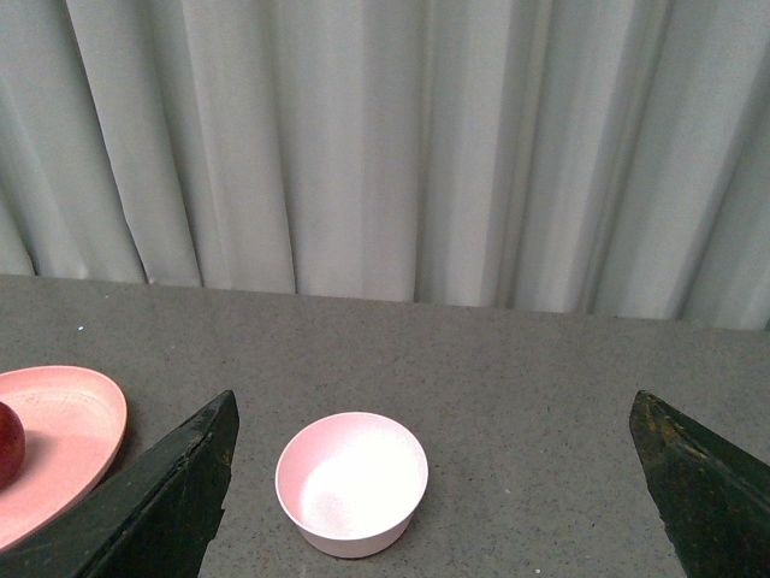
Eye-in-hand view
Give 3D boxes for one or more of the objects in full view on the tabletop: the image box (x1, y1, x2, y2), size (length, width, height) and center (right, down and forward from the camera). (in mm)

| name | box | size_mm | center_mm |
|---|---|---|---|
| pink bowl | [276, 412, 428, 559] | [123, 121, 44] | [-28, 167, 404] |

